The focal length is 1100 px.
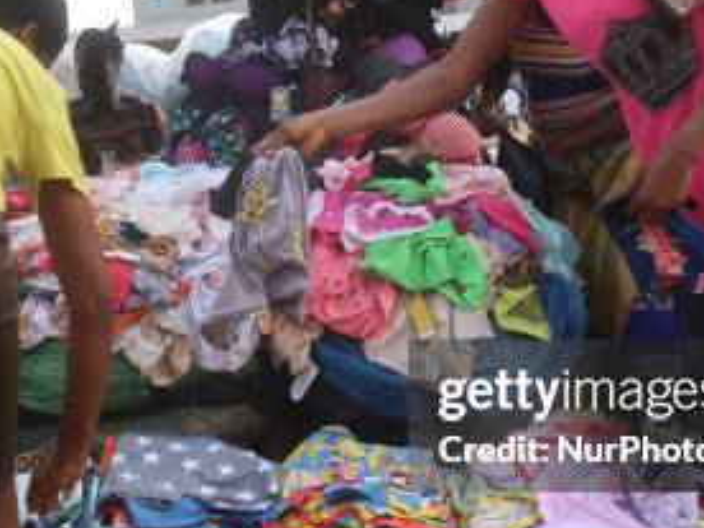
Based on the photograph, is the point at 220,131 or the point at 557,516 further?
the point at 220,131

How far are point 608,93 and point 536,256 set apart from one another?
673 mm

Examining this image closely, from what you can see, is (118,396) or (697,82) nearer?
(697,82)

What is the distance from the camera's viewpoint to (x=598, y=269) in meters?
3.88

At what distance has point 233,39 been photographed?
5.83m

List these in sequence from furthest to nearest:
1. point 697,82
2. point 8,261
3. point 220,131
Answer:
point 220,131, point 697,82, point 8,261

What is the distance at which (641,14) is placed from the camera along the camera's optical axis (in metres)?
2.35

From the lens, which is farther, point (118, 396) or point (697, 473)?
point (118, 396)

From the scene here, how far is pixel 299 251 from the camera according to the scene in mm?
3164

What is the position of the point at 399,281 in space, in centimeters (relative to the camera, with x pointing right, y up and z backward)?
(13, -5, -320)

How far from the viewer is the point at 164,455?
8.91 ft

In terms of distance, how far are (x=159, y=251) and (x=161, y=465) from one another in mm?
861

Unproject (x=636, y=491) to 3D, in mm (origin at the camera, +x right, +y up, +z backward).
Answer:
(629, -504, -2525)

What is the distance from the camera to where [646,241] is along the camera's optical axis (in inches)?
99.7

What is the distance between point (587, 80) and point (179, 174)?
4.97 ft

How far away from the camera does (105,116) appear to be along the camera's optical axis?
5.78 meters

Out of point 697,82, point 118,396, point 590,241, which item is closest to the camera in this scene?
point 697,82

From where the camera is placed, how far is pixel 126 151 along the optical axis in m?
5.71

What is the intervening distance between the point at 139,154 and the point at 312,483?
346 centimetres

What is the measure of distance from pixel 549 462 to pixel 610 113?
150 centimetres

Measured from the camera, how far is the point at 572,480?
258 centimetres

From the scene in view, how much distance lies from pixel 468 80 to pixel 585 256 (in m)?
1.31

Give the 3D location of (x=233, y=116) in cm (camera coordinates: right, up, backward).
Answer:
(-59, 74, -547)
